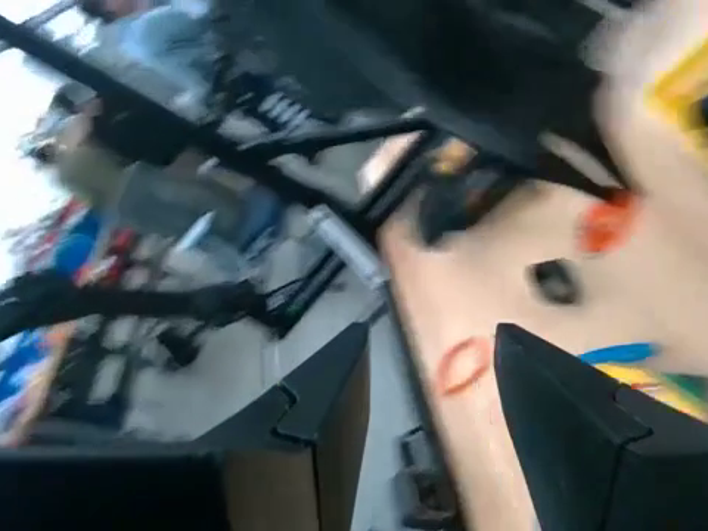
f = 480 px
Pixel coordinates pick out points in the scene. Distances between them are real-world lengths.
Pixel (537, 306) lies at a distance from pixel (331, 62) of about 35 centimeters.
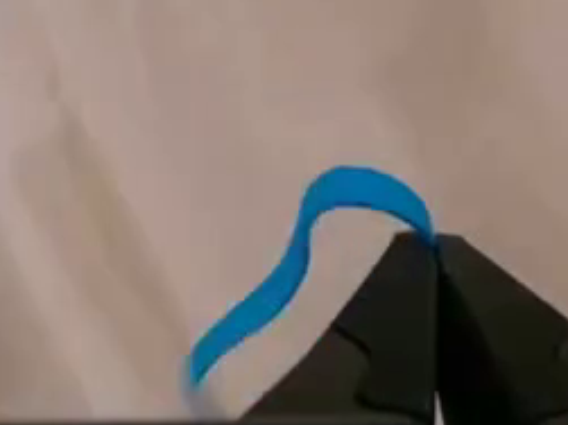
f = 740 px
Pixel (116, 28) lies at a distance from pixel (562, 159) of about 16 centimeters.
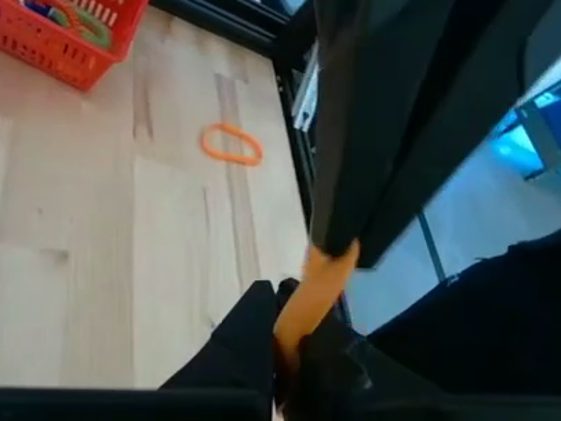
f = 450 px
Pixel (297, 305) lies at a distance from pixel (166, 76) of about 39 centimeters.
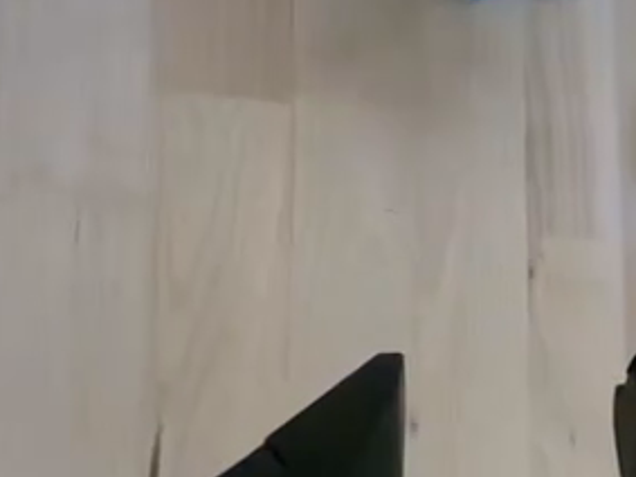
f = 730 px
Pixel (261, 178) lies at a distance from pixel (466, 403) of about 11 centimeters.
